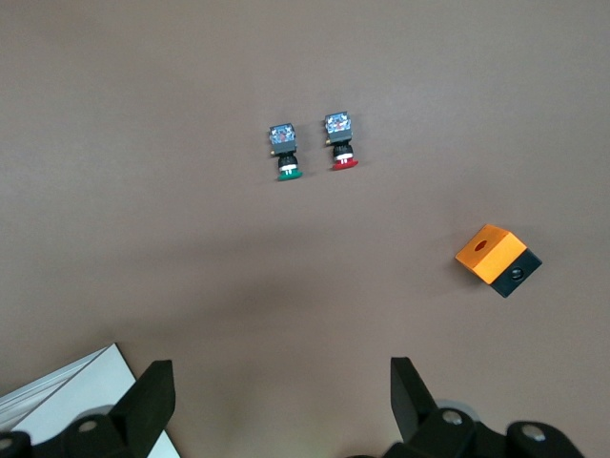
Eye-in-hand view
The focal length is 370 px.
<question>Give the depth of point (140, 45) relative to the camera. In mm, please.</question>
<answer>around 550 millimetres</answer>
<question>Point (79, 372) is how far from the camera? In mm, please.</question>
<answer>around 541 millimetres</answer>
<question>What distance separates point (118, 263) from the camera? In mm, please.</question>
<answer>around 615 millimetres</answer>
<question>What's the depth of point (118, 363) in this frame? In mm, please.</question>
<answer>around 625 millimetres</answer>
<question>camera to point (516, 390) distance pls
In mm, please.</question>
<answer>around 621 millimetres</answer>
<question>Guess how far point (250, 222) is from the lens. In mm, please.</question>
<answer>around 591 millimetres</answer>
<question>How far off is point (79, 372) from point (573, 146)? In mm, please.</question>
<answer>around 807 millimetres</answer>
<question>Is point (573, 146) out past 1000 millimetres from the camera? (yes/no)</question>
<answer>no</answer>
